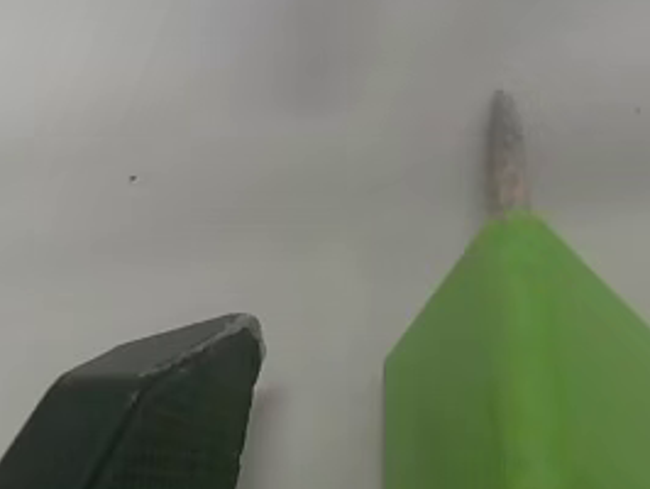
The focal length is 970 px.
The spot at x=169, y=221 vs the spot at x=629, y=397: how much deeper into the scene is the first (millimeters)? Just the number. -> 40
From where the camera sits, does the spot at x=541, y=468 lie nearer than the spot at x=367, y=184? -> Yes
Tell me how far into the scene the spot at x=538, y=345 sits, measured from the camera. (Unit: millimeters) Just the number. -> 87
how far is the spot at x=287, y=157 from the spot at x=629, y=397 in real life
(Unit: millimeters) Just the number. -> 62
